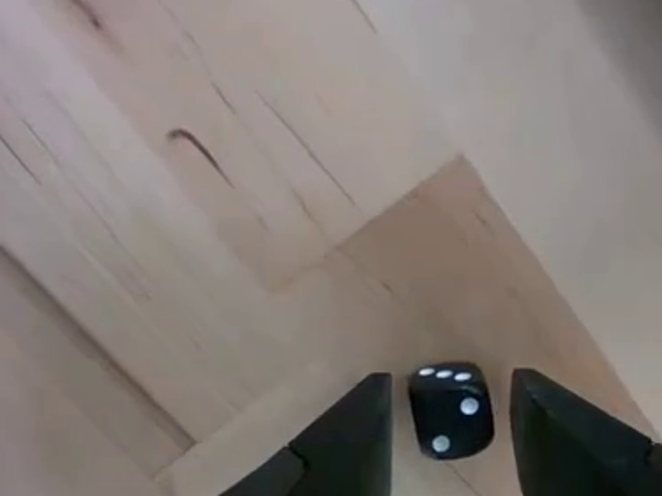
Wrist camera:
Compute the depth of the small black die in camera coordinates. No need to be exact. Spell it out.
Ten centimetres.

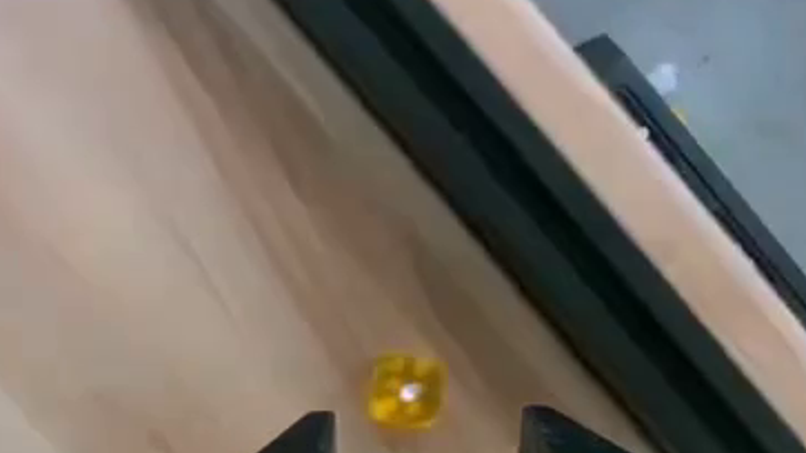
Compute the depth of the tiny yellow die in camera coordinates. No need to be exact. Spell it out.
Fifteen centimetres.

